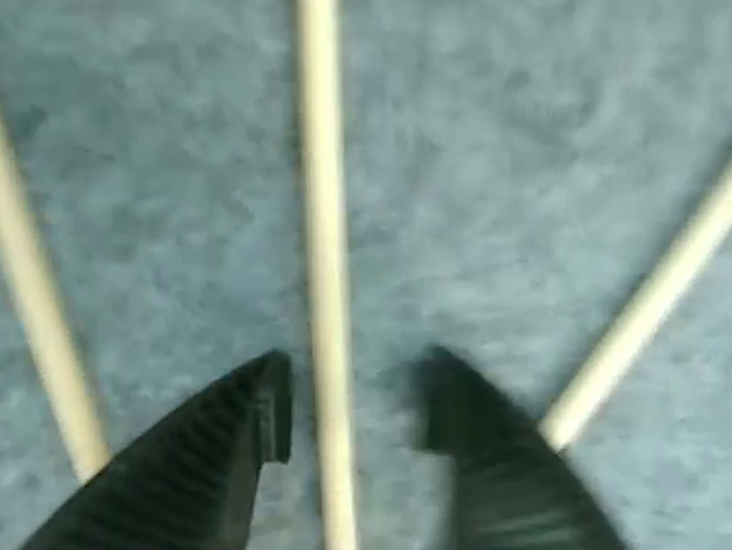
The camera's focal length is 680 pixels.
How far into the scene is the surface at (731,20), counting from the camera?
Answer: about 0.125 meters
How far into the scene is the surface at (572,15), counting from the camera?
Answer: about 0.122 meters
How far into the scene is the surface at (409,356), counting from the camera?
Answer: about 0.139 meters
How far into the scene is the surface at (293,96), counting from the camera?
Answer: about 0.123 meters
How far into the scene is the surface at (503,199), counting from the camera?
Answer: about 0.131 meters
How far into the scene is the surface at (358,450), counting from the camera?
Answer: about 0.143 meters
